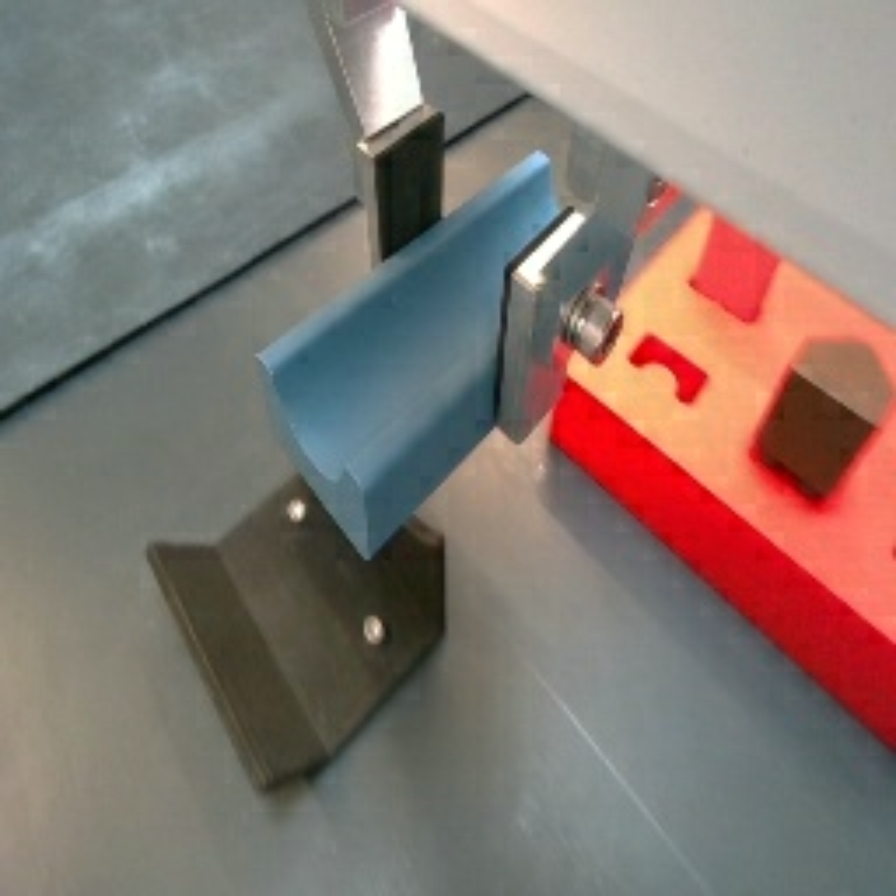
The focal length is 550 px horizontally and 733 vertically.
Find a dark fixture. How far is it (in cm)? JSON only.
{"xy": [302, 635], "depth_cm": 29.0}
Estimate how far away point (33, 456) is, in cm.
35.9
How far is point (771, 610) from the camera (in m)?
0.28
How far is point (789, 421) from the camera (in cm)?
25.9
